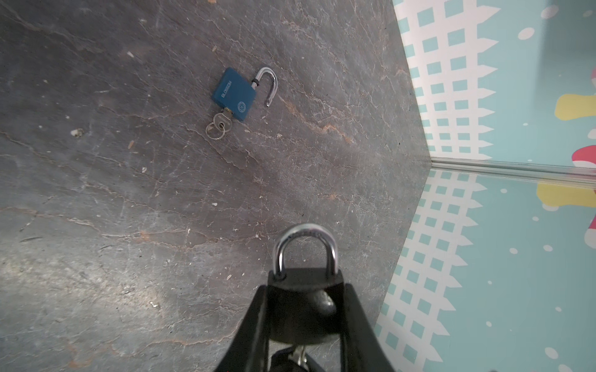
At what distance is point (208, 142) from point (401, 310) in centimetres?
69.2

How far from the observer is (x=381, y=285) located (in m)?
0.586

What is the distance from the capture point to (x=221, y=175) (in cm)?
22.9

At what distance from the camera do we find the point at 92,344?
0.571ft

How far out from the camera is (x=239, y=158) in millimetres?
242

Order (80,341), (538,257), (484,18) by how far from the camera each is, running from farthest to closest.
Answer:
(538,257)
(484,18)
(80,341)

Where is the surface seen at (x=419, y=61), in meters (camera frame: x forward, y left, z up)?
(0.530, -0.300, 0.282)

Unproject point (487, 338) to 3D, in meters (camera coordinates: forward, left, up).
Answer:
(0.496, -0.444, -0.356)

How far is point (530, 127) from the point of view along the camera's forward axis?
1.717ft

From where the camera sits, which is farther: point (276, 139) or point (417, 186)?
point (417, 186)

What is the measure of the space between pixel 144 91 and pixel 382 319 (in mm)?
757

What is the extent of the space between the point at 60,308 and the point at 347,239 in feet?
1.275

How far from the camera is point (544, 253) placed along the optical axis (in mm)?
516

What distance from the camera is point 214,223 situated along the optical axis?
0.231 m

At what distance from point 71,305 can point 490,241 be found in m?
0.832

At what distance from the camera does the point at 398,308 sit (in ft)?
2.052

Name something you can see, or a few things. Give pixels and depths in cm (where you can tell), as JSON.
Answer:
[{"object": "blue padlock", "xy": [234, 95], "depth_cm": 21.3}, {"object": "ring", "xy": [219, 124]}, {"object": "black padlock", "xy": [303, 309], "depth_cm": 8.0}]

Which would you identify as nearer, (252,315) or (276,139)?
(252,315)
